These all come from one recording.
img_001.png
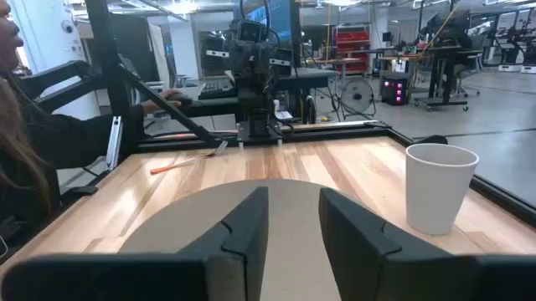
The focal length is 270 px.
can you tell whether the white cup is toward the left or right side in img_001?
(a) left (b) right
(b)
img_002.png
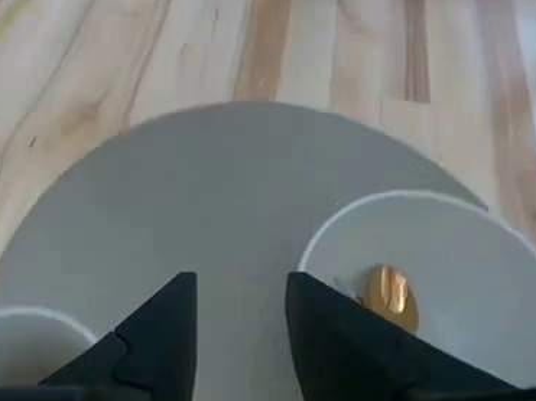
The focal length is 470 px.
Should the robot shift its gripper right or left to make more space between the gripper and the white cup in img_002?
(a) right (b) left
(a)
